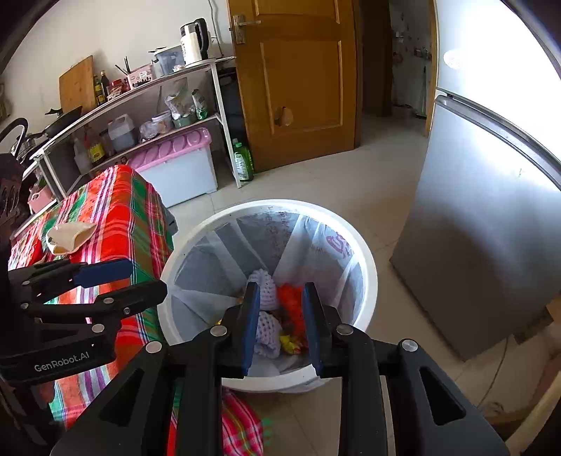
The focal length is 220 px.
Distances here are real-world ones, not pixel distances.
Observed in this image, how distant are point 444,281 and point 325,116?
3.807 ft

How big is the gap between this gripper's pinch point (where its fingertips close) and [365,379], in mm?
83

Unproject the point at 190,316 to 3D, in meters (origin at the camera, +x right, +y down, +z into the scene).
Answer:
(-0.110, 0.099, 0.238)

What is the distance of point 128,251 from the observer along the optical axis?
223 mm

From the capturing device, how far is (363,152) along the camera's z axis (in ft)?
4.699

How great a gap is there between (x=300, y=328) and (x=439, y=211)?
1.441 feet

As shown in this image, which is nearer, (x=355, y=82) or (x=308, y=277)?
(x=308, y=277)

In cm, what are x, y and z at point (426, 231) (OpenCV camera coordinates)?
(40.7, -1.4, 49.5)

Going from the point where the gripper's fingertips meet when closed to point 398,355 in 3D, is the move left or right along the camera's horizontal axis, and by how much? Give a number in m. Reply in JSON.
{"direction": "right", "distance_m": 0.043}

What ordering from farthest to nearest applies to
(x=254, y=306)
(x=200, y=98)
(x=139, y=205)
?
(x=200, y=98) → (x=139, y=205) → (x=254, y=306)

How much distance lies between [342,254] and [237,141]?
110.5 cm

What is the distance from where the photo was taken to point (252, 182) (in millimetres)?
1224

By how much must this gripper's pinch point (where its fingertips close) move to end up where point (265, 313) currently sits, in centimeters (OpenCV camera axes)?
(-2.3, 8.7, 20.1)

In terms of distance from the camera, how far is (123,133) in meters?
0.915

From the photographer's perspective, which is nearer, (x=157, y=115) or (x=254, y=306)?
(x=254, y=306)

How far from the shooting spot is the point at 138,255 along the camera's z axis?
0.241 meters

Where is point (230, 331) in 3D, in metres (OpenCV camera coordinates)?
(-0.019, 0.037, 0.077)

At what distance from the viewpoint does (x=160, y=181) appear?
1003 millimetres

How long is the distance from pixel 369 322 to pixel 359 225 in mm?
822

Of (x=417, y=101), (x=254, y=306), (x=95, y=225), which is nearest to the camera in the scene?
(x=254, y=306)

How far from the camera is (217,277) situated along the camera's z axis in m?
0.324

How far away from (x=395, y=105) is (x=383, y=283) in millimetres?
2644

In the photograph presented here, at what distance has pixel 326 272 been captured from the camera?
1.003ft

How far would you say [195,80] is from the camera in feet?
3.337

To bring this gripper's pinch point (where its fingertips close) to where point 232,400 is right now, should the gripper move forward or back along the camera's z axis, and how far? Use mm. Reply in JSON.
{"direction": "forward", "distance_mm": 51}

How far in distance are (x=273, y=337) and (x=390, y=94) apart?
9.642 feet

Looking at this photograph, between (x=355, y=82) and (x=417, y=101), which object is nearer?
(x=355, y=82)
